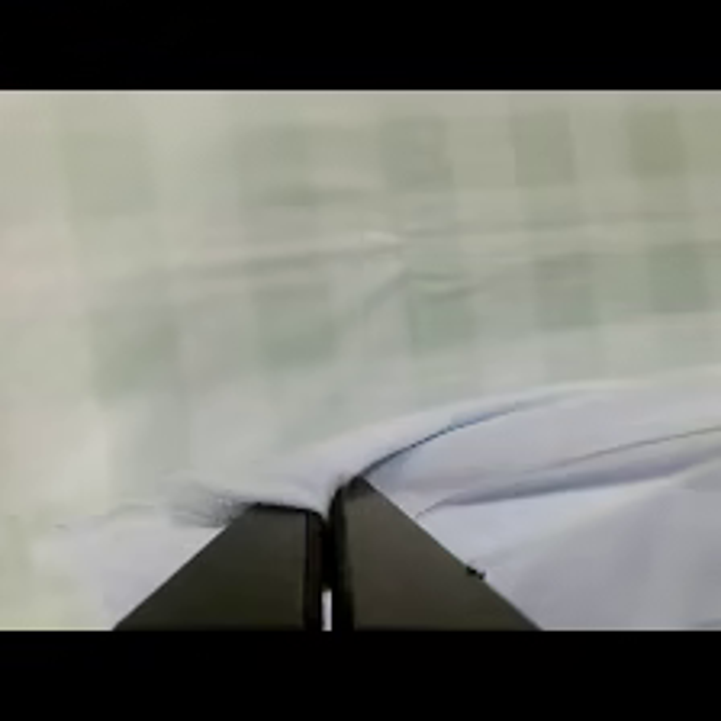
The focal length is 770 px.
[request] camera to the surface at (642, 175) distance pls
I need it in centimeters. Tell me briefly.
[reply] Close to 43.6 centimeters.
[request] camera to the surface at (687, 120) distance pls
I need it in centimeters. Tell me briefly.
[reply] Close to 44.8 centimeters.
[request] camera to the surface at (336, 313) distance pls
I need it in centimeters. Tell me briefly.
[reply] Close to 37.5 centimeters.
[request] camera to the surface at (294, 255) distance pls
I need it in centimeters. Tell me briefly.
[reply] Close to 37.0 centimeters.
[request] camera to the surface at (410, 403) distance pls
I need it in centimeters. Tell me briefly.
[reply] Close to 38.4 centimeters.
